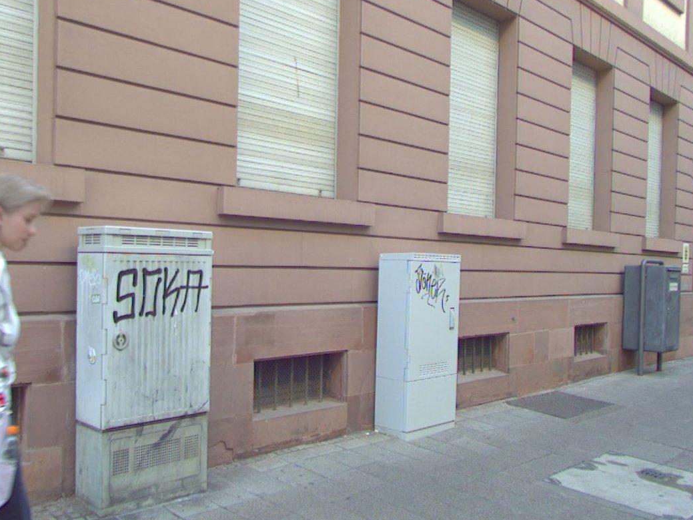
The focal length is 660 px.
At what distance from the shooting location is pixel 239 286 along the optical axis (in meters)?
4.60

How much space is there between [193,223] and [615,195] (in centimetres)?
721

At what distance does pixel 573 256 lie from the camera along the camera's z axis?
8.74m

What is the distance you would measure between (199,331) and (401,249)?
2245mm

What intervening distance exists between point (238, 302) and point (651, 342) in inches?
280

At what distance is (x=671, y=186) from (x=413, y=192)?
7.39 metres

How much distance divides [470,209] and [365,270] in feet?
7.07

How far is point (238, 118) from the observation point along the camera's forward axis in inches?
181

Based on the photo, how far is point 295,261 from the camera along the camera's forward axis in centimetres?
504

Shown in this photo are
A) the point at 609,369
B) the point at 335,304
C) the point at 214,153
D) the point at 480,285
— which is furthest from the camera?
the point at 609,369

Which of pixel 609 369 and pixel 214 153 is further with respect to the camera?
pixel 609 369

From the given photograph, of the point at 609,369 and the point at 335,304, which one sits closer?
the point at 335,304

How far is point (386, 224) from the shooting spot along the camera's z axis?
19.3 feet

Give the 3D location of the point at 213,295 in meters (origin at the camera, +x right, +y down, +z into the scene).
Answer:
(-0.91, 0.23, 4.42)

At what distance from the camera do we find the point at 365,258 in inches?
224

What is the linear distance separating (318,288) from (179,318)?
169 centimetres

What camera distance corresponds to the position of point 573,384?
850 cm

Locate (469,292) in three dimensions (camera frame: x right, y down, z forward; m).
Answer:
(1.19, 0.31, 6.97)

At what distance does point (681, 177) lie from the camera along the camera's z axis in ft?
39.0

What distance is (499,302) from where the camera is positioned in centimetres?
729

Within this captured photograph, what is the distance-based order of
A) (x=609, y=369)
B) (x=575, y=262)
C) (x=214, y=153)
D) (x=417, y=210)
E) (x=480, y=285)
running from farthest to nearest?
(x=609, y=369) > (x=575, y=262) > (x=480, y=285) > (x=417, y=210) > (x=214, y=153)

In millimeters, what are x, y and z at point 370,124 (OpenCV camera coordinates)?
(178, -1095, 5721)

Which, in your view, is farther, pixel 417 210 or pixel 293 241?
pixel 417 210
